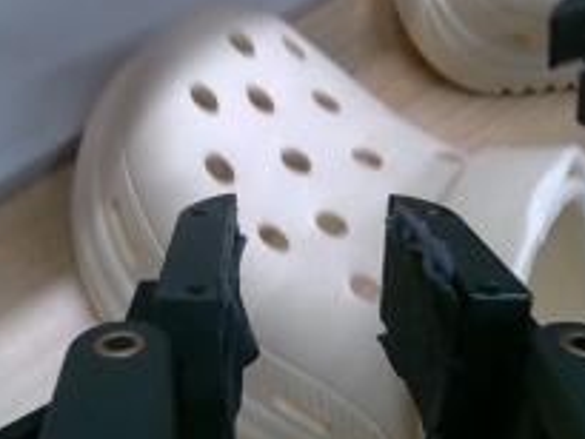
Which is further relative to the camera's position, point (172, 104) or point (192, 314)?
point (172, 104)

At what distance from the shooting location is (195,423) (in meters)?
0.08

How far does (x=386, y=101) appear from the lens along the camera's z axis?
0.969 feet

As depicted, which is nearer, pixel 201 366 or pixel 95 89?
pixel 201 366

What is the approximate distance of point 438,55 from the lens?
29.6cm

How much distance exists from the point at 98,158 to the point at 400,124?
0.09m

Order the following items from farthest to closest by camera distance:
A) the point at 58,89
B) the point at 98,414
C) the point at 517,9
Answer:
the point at 517,9
the point at 58,89
the point at 98,414

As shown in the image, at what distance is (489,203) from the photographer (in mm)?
148

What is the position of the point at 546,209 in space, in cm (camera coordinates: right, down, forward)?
(5.5, -0.2, 13.9)

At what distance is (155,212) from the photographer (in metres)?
0.17

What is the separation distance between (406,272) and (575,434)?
0.122 ft

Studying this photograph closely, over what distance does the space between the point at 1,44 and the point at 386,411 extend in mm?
187

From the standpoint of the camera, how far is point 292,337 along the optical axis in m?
0.16

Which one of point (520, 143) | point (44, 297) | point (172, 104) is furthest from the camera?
point (520, 143)

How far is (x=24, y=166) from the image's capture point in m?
0.21

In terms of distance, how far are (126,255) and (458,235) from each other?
0.11m

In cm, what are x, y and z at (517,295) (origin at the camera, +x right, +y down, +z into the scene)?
(2.7, 0.9, 7.7)

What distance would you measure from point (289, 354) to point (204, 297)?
0.09 metres

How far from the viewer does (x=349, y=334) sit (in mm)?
157

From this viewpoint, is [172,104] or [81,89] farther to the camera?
[81,89]

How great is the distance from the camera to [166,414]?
0.201 ft

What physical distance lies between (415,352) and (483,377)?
14 mm

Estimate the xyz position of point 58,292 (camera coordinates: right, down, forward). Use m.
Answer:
(-0.078, 0.024, 0.200)
